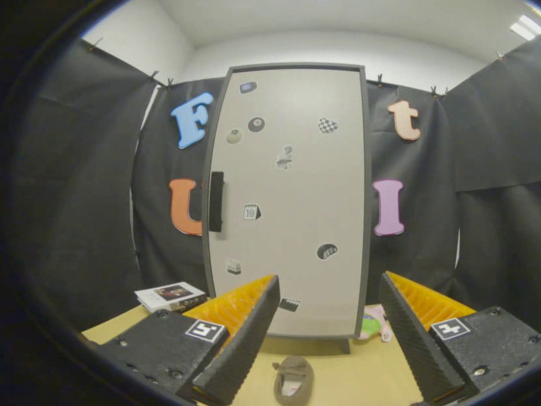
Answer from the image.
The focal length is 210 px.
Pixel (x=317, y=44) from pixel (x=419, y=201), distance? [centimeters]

155.3 centimeters

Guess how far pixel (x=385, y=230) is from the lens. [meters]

0.920 meters

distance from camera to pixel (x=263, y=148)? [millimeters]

491 millimeters

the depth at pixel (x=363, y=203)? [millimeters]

441 millimeters

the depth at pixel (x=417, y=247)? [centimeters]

89.2 centimeters

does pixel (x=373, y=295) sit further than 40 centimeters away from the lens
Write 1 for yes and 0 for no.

1

